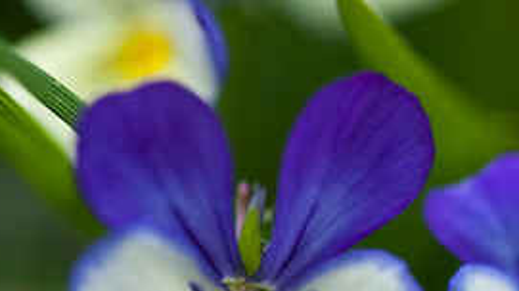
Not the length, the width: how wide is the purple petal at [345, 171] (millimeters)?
8
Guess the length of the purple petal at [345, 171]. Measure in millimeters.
15
